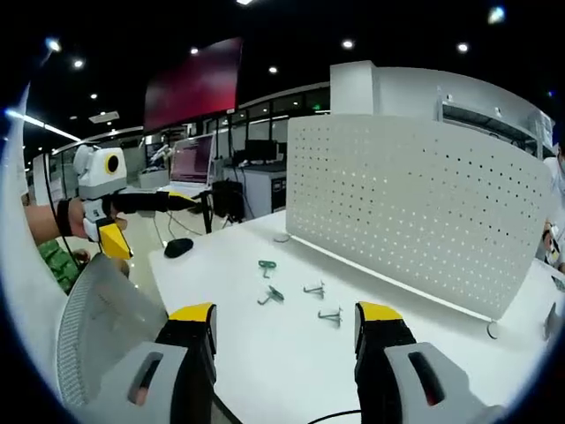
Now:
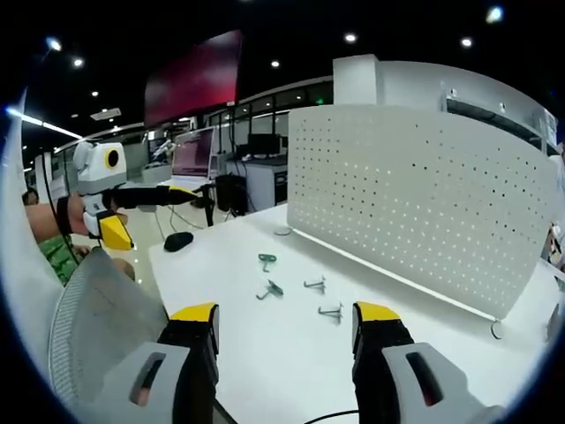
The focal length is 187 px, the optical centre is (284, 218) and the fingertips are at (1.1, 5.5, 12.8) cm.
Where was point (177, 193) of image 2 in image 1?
[177, 200]
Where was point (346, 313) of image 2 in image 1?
[346, 316]
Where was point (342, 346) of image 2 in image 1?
[342, 349]
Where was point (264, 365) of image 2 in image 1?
[266, 368]
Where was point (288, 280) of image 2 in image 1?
[288, 286]
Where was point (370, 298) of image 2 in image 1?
[369, 300]
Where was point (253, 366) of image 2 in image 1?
[255, 369]
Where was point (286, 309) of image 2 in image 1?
[287, 314]
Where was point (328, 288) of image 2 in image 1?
[327, 293]
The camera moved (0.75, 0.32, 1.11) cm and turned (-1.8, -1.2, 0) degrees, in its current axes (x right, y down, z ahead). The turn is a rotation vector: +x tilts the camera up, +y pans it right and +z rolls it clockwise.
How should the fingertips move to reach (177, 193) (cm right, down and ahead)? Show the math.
Match in image 1: (177, 200)
Lens distortion: too large to triangulate
Depth by eye ≈ 24.8 cm
Right of the camera ≈ -16.2 cm
Down from the camera ≈ -3.7 cm
From the fingertips = (right, down, depth) - fingertips = (-16.2, -3.7, 24.8) - (1.1, 5.5, 12.8) = (-17.3, -9.2, 12.0) cm
Between the fingers? no
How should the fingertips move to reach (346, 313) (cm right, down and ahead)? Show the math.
Match in image 1: (346, 316)
Lens distortion: too large to triangulate
Depth by eye ≈ 29.0 cm
Right of the camera ≈ 10.9 cm
Down from the camera ≈ 17.1 cm
From the fingertips = (right, down, depth) - fingertips = (10.9, 17.1, 29.0) - (1.1, 5.5, 12.8) = (9.8, 11.6, 16.2) cm
Between the fingers? no
